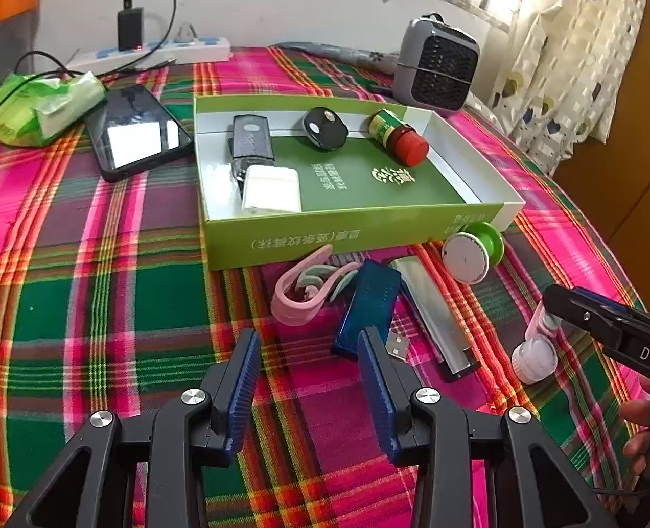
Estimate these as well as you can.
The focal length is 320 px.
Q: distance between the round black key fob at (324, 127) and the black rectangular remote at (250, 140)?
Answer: 8 centimetres
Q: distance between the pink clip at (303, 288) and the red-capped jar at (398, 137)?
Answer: 17 centimetres
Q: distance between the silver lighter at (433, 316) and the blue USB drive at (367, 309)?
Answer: 4 centimetres
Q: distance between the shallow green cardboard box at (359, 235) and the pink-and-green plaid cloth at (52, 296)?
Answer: 17 centimetres
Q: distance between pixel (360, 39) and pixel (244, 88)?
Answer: 37 centimetres
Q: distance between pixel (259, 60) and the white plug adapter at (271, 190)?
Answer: 36 centimetres
